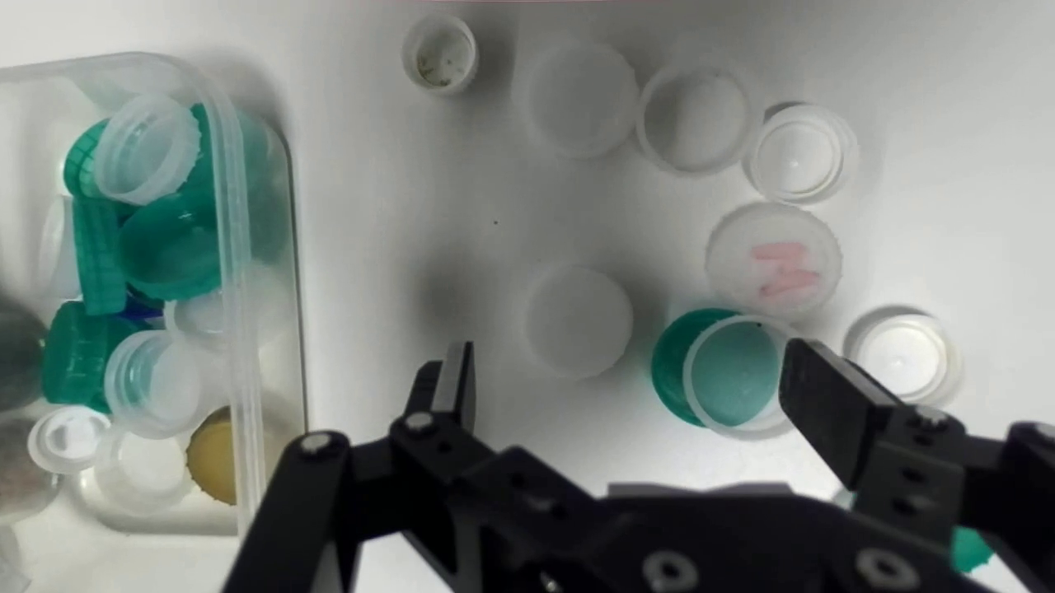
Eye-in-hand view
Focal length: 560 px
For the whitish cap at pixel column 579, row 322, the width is 0.039 m.
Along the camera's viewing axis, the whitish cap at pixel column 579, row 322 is 0.196 m out.
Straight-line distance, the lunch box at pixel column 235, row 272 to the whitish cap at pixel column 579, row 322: 0.113 m.
